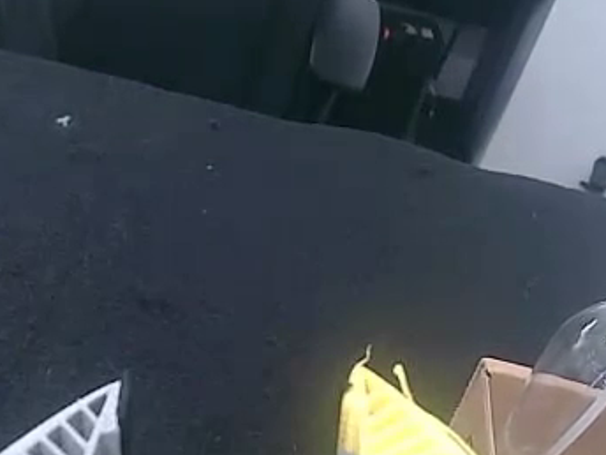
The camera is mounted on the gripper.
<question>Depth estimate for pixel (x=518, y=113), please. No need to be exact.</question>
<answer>192 centimetres, roughly.</answer>
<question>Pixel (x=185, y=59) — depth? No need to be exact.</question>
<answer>Pixel (x=185, y=59) sits about 72 centimetres away.</answer>
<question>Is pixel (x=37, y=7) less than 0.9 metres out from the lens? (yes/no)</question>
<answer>yes</answer>
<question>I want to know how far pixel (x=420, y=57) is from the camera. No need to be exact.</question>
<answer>About 173 centimetres from the camera.</answer>
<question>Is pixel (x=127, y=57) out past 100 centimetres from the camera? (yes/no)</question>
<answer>no</answer>
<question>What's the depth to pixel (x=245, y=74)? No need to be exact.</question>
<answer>Pixel (x=245, y=74) sits about 74 centimetres away.</answer>
